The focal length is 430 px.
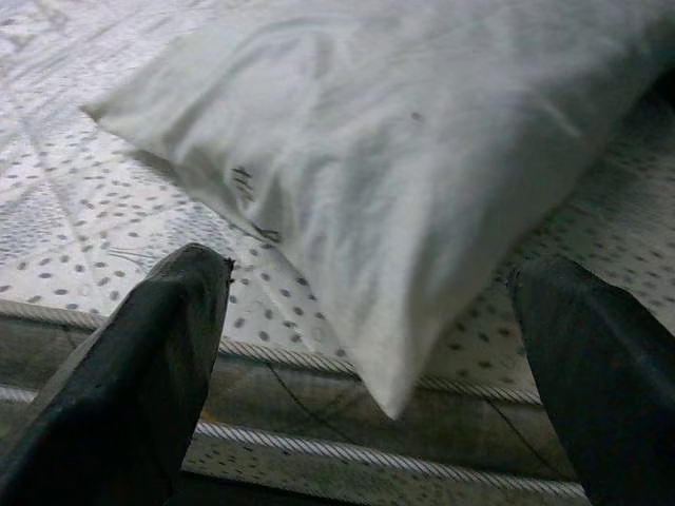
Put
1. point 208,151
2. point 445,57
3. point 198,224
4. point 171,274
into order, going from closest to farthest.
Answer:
1. point 171,274
2. point 445,57
3. point 208,151
4. point 198,224

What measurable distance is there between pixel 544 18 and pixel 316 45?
0.576 feet

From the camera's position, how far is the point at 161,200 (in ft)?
1.287

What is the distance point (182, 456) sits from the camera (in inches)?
2.97

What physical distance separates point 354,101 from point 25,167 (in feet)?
1.184

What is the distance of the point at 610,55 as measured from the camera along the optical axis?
0.342 metres

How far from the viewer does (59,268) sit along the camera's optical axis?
13.14 inches

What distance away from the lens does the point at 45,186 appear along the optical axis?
0.404 metres

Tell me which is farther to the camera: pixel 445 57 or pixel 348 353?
pixel 445 57

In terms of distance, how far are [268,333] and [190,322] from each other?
0.230 meters

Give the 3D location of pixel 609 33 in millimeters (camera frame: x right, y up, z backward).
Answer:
(219, 173, -349)

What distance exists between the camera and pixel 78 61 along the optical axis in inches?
23.49

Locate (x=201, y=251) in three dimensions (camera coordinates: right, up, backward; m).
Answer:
(-0.031, -0.001, -0.098)

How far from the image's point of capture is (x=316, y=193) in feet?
0.782

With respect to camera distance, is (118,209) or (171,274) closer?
(171,274)

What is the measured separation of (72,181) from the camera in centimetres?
41.0

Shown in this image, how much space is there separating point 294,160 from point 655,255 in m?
0.316

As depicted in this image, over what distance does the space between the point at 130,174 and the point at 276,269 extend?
19.4 cm

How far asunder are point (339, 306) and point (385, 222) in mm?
55

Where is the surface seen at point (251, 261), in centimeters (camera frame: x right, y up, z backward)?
(-6.8, -1.1, -34.3)

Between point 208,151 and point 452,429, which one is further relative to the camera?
point 208,151

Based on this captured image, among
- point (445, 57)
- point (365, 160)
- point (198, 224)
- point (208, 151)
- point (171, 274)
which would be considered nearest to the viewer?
point (171, 274)

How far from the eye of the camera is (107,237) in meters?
0.358
